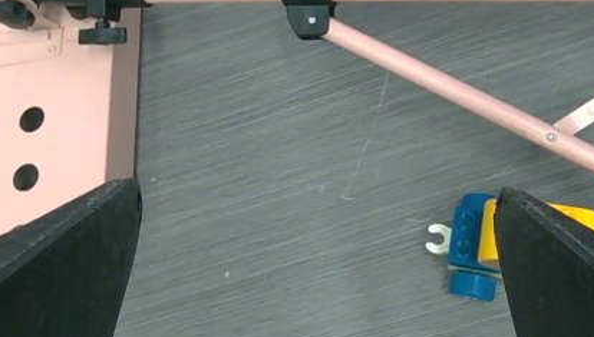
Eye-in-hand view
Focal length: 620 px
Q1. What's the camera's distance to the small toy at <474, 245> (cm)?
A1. 34.3 centimeters

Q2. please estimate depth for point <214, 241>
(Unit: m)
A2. 0.434 meters

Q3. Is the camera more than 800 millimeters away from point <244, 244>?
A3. No

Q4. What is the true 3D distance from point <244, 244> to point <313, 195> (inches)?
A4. 2.3 inches

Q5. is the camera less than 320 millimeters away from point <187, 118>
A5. No

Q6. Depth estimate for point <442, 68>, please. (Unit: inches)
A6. 17.0 inches

